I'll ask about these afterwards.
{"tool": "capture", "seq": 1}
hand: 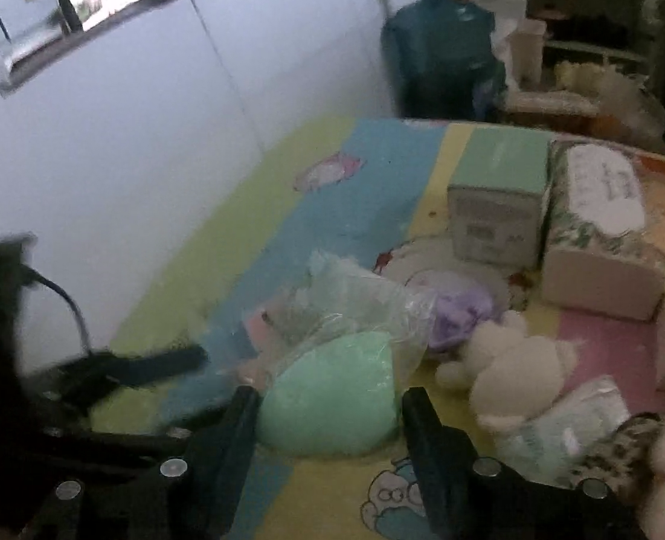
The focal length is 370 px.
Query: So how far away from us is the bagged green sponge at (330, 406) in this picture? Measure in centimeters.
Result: Maybe 9.9 centimeters.
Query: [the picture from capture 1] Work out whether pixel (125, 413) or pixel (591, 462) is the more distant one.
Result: Pixel (125, 413), I'd say.
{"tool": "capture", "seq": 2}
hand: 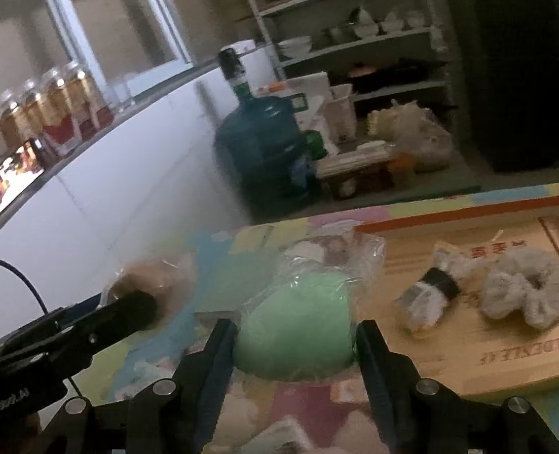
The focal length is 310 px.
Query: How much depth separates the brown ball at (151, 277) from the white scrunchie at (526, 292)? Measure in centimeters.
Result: About 6.1 centimeters.
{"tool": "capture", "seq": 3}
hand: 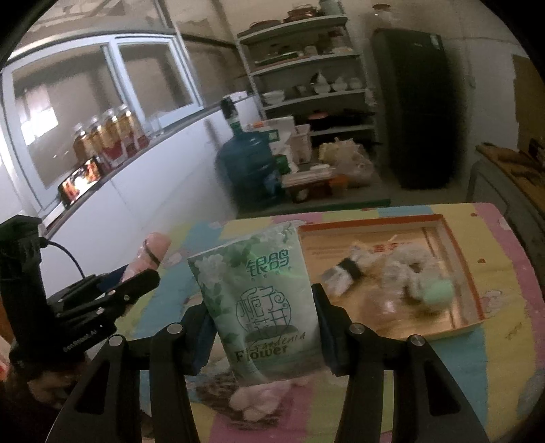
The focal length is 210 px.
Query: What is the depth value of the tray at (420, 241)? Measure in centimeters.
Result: Estimated at 30.9 centimeters.
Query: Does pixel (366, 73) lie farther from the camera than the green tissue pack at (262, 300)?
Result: Yes.
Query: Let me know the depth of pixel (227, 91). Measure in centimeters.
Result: Maybe 158.0 centimeters.
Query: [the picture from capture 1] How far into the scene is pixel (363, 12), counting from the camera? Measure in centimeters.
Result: I'd estimate 71.1 centimeters.
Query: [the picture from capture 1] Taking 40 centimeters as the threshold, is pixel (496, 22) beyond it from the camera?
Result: Yes.
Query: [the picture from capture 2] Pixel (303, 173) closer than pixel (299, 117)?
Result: Yes.
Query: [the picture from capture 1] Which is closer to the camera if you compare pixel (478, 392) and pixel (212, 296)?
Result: Pixel (478, 392).
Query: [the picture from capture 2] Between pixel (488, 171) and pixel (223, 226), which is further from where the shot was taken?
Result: Pixel (488, 171) is further.
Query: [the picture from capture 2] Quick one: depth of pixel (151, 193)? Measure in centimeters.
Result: It's 70.5 centimeters away.
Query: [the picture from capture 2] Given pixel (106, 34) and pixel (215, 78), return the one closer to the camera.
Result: It looks like pixel (106, 34) is nearer.
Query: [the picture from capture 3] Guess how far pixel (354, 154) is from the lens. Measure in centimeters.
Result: 94.3 centimeters or so.
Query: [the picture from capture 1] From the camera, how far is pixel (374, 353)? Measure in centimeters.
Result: About 10.4 centimeters from the camera.
